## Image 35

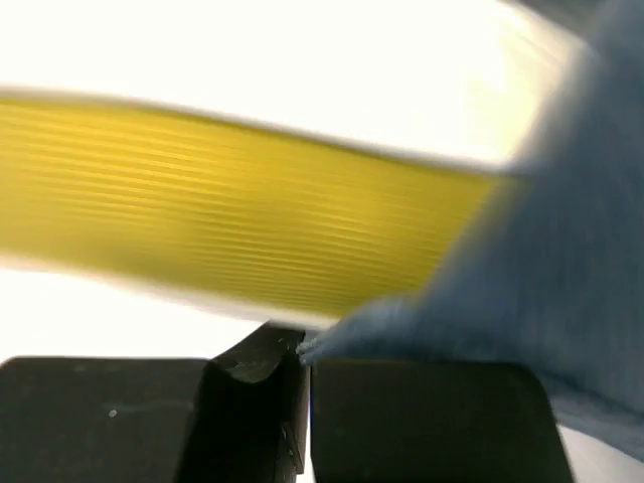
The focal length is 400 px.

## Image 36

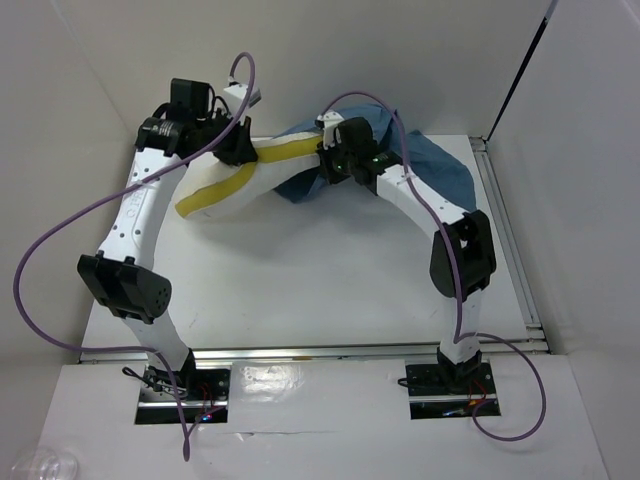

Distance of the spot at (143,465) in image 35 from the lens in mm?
~28 mm
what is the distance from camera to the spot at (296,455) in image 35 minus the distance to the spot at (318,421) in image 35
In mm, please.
~47 mm
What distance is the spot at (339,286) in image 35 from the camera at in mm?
~104 mm
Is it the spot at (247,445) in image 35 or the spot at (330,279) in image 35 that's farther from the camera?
the spot at (330,279) in image 35
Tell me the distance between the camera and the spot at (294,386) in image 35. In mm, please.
~41 mm
